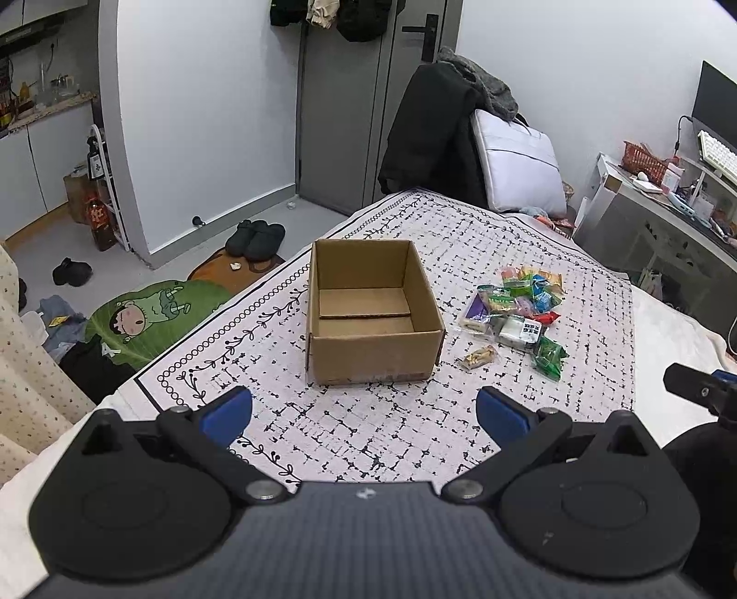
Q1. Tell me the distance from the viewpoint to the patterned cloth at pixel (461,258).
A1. The patterned cloth at pixel (461,258) sits about 65.4cm away.

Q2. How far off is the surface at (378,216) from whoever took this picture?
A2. I'd estimate 74.0cm.

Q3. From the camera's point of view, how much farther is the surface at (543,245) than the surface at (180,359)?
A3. by 30.8cm

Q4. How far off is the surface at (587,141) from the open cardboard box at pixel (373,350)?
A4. The distance is about 110.1cm.

